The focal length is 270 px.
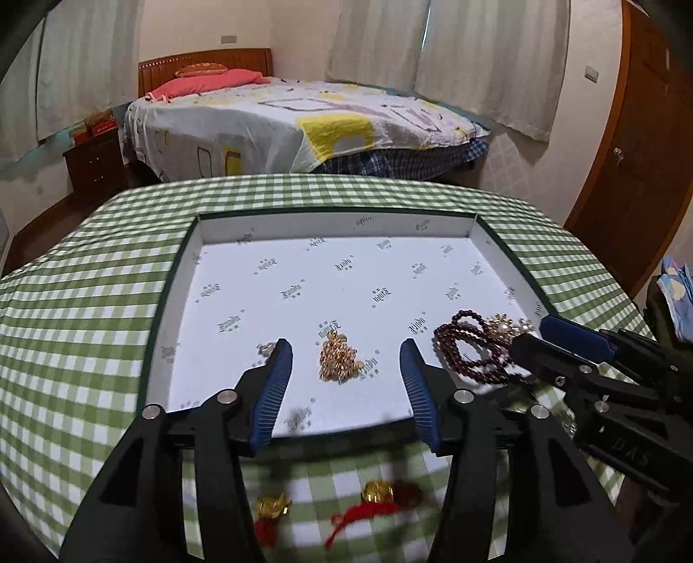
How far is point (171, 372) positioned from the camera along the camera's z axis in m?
0.15

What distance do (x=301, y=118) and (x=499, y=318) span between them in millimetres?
483

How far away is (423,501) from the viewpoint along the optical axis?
0.11 meters

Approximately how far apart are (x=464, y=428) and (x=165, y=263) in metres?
0.28

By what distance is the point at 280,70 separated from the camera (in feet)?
6.58

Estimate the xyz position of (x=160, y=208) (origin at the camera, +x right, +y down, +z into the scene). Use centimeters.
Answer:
(-29.6, -11.3, 33.6)

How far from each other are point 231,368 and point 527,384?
0.773ft

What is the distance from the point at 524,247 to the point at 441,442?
0.39 metres

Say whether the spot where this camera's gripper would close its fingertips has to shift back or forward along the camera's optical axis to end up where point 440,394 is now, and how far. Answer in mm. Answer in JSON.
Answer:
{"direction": "back", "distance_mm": 50}

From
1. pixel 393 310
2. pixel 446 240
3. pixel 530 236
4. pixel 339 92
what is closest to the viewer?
pixel 393 310

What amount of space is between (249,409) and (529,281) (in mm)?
273

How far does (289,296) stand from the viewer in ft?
0.72

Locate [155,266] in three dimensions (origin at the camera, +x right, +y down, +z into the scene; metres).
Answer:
(-0.198, -0.014, 0.224)

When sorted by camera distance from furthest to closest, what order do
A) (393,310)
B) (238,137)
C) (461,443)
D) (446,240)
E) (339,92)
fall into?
(339,92) → (238,137) → (446,240) → (393,310) → (461,443)

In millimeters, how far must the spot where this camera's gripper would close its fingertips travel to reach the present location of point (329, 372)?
50

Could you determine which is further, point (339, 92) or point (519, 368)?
point (339, 92)

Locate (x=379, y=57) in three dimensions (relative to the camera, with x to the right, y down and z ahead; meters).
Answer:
(0.223, -1.540, 1.364)

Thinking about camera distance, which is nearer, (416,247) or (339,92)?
(416,247)

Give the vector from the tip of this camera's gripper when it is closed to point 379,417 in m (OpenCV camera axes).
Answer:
(0.021, 0.053, 0.024)

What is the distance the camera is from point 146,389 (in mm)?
114

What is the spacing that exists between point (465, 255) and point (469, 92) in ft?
4.97

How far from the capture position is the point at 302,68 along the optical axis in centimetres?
186.7

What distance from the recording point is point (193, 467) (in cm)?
11.1

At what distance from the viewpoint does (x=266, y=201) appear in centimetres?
36.8

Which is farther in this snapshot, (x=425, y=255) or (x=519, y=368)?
(x=425, y=255)

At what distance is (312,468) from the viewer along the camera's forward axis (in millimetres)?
127

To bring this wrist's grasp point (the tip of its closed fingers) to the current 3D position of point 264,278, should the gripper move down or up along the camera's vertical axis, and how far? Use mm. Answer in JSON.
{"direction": "up", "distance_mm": 36}
